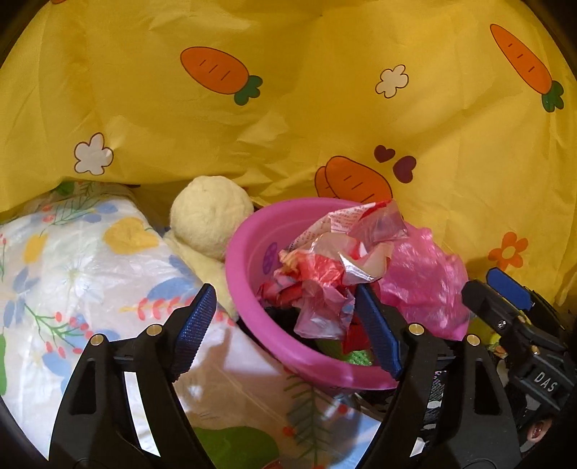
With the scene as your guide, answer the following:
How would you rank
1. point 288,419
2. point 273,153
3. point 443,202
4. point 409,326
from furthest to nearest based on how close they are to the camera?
point 273,153
point 443,202
point 288,419
point 409,326

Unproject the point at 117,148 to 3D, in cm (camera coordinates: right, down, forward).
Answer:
(-22.9, -11.1, 22.0)

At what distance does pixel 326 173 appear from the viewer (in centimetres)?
38.4

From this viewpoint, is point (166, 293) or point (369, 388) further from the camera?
point (166, 293)

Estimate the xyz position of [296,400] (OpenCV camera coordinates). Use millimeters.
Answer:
(9, 133, 134)

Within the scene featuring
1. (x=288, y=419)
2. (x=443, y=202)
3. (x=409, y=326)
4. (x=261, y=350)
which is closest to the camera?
(x=409, y=326)

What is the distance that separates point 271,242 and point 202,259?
13.6 centimetres

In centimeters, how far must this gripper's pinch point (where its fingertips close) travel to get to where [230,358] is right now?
8.7

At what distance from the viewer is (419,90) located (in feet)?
0.768

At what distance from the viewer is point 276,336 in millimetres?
115

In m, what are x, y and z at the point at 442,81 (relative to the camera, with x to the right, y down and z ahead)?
(0.235, -0.222, 0.207)

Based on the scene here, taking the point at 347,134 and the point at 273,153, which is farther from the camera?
the point at 273,153

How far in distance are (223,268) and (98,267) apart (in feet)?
0.639

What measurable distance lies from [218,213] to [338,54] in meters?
0.357

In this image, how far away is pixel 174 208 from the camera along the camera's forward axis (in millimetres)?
309

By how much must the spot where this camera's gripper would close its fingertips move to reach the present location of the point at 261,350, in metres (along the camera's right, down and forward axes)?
(-0.020, 0.068, 0.037)

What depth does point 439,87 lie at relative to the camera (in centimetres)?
21.4

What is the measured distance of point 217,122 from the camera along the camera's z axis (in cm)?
36.7

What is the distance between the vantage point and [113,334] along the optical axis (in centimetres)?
13.7

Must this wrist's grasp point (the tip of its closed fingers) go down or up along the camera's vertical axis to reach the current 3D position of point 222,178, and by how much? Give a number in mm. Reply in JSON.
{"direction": "up", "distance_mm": 118}

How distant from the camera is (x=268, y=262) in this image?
256 millimetres

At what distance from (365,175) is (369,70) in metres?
0.194

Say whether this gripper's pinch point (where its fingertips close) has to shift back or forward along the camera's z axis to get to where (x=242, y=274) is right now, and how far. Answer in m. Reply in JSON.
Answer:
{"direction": "forward", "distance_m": 0.024}

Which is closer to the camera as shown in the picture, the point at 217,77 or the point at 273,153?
the point at 217,77

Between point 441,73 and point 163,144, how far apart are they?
0.453m

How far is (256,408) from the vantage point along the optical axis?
0.124 m

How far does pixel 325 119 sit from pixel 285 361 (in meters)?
0.388
